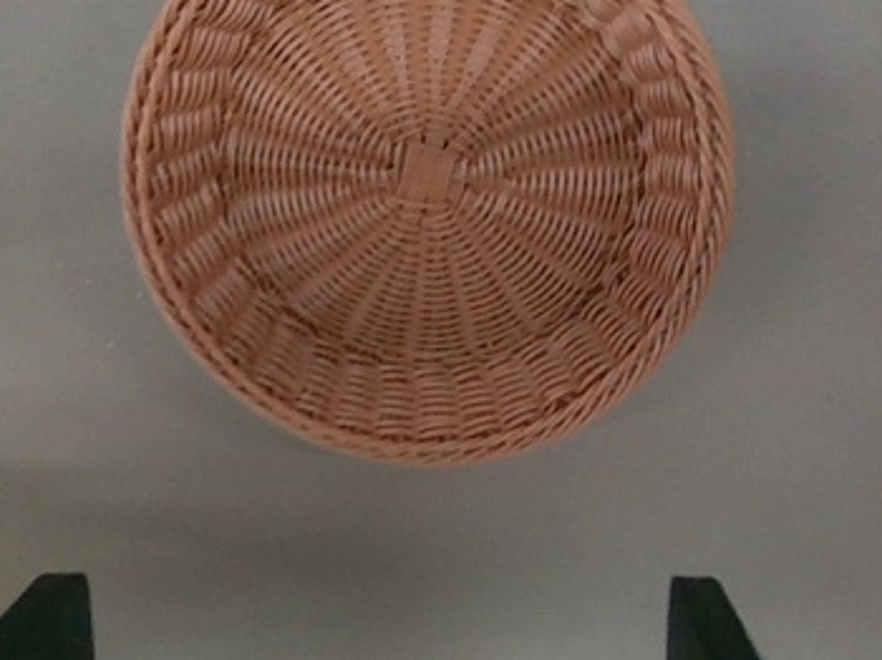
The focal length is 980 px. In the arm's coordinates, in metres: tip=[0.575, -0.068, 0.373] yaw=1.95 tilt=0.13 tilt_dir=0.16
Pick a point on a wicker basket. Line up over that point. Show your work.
Wicker basket: pixel (427, 165)
Spot straight below the gripper: (451, 177)
Offset right in the image ≈ -0.013 m
Offset up in the image ≈ 0.006 m
Image right, in the arm's axes = (cos(yaw), sin(yaw)) = (cos(1.95), sin(1.95)) = (-0.370, 0.929)
Image up, in the arm's axes = (-sin(yaw), cos(yaw)) = (-0.929, -0.370)
Move = offset right × image right + offset up × image up = -0.013 × (-0.370, 0.929) + 0.006 × (-0.929, -0.370) = (-0.001, -0.014) m
Goal = tip + move = (0.575, -0.068) + (-0.001, -0.014) = (0.574, -0.082) m
Distance to move = √((-0.001)² + (-0.014)²) = 0.014 m
Lined up before the move (within 0.02 m)? 0.014 < 0.02, so yes
